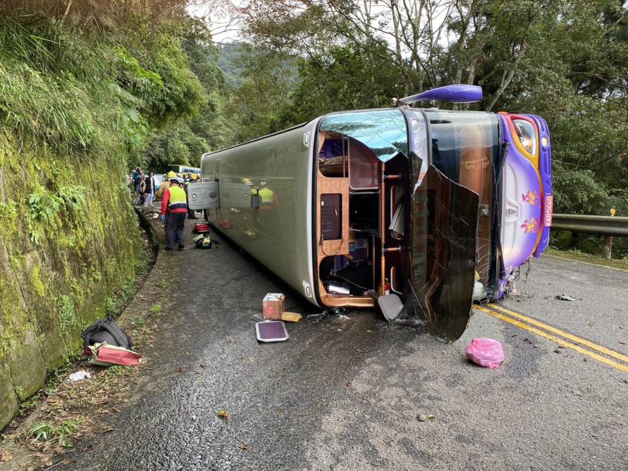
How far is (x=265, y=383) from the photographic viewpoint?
352 centimetres

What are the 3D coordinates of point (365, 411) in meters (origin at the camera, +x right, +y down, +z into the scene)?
(0.39, 1.35, 3.04)

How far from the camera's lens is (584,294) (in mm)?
5578

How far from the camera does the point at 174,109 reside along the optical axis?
13086mm

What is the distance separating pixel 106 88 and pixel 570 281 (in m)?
7.76

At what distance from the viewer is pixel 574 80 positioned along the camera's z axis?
520 inches

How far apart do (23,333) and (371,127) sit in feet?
12.4

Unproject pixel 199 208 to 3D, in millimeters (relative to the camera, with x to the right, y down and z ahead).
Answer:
(-2891, -687, 10047)

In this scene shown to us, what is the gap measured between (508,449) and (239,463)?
1.73 meters

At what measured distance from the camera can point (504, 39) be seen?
11.0m

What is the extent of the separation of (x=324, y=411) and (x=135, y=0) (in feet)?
16.5

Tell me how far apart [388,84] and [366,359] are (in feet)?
41.1

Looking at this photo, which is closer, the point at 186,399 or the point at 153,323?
the point at 186,399

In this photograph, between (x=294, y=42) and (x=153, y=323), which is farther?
(x=294, y=42)

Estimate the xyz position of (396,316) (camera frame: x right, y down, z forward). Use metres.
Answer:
(0.99, 0.98, 4.78)

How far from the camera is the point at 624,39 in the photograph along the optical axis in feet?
47.6

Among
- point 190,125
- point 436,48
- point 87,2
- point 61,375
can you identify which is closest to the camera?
point 61,375

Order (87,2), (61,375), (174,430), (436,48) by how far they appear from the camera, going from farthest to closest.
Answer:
(436,48)
(87,2)
(61,375)
(174,430)

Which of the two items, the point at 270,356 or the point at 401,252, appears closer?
the point at 270,356

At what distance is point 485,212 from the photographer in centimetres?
473

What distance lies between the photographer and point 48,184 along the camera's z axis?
162 inches

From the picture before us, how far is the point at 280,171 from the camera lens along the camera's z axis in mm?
5414

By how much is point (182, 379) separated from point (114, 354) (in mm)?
812
